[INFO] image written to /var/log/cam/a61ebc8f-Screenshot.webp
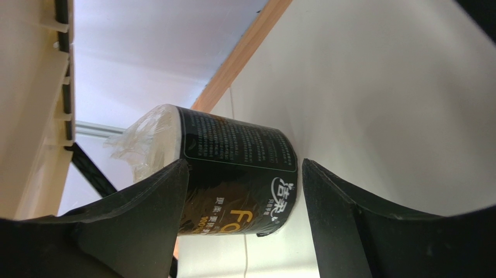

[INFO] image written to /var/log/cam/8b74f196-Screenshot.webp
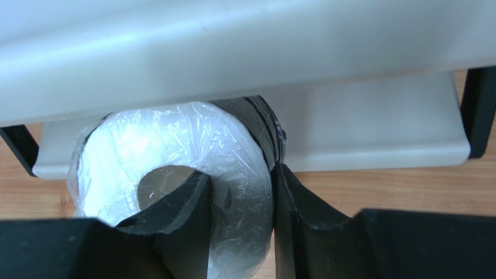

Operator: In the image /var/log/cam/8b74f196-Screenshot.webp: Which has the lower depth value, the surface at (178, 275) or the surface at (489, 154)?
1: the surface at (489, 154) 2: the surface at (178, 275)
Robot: 2: the surface at (178, 275)
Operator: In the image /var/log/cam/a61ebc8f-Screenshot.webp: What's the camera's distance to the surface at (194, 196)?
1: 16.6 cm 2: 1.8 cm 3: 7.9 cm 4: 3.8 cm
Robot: 1: 16.6 cm
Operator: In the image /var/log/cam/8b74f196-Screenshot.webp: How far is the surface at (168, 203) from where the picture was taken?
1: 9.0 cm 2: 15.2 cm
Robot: 1: 9.0 cm
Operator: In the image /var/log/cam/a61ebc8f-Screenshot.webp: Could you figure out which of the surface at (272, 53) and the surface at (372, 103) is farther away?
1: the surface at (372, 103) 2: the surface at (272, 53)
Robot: 2: the surface at (272, 53)
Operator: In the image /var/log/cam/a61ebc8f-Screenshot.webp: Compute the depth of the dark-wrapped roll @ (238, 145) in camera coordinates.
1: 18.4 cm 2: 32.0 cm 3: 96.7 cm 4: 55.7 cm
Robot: 1: 18.4 cm
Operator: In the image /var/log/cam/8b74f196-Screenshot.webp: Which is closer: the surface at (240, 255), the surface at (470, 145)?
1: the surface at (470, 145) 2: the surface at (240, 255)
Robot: 2: the surface at (240, 255)
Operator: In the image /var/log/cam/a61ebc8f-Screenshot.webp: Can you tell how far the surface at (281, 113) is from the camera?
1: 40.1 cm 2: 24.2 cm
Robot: 2: 24.2 cm
